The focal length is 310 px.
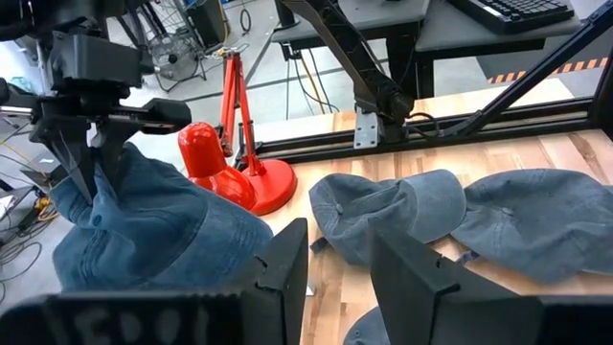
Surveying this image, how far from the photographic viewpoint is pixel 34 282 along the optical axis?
2.04m

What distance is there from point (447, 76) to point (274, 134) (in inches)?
74.63

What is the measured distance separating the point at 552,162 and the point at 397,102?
28.4cm

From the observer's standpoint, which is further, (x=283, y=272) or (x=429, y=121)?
(x=429, y=121)

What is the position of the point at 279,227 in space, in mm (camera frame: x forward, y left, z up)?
(606, 59, -101)

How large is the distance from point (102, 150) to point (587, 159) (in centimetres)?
69.6

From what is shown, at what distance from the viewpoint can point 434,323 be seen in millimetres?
60

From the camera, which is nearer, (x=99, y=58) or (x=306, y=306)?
(x=99, y=58)

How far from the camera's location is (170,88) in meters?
3.78

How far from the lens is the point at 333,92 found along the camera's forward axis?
2.69 m

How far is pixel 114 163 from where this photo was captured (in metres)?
0.29

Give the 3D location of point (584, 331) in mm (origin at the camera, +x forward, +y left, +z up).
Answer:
(36, -32, -18)

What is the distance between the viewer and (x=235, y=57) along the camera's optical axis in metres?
0.65

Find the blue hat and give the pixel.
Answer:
(144, 230)

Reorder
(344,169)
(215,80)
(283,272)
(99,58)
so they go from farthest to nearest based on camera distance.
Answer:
(215,80) > (344,169) > (99,58) > (283,272)

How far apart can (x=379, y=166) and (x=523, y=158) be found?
0.26 m

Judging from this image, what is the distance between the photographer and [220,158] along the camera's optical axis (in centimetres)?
44.7

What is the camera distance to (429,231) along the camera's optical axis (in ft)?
1.55
